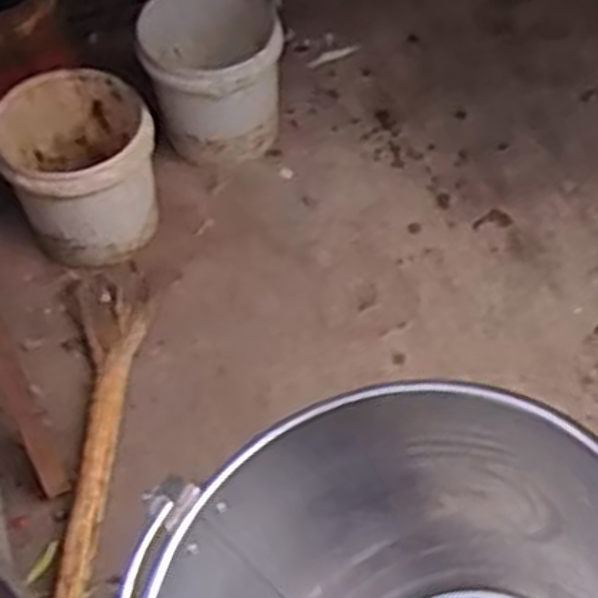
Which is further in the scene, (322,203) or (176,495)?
(322,203)

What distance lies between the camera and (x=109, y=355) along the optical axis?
5.748 ft

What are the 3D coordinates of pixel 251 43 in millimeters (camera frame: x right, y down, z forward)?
(-93, -511, 2056)

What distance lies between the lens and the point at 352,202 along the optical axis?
6.564 ft

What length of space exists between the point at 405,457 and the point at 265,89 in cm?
141.8

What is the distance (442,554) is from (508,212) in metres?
1.262

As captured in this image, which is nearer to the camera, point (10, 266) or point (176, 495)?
point (176, 495)

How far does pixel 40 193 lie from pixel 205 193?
38.4cm

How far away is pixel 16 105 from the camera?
190.4cm

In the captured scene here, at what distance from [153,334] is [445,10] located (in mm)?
1043

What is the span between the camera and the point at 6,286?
1.948 meters

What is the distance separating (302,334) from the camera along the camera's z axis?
1790mm

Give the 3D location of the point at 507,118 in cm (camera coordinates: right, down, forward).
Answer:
(45.2, -39.2, 215.1)

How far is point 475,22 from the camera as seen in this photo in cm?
228.9

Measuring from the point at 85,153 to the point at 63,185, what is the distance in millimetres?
225

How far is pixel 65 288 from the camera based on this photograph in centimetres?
192.5

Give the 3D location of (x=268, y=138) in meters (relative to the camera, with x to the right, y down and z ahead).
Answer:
(-0.061, -0.332, 2.104)

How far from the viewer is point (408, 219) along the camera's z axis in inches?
77.72

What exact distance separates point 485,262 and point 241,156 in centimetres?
56.5

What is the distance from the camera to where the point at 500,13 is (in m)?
2.297

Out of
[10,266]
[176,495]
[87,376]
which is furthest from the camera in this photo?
[10,266]

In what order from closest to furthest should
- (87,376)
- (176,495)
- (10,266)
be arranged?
(176,495), (87,376), (10,266)
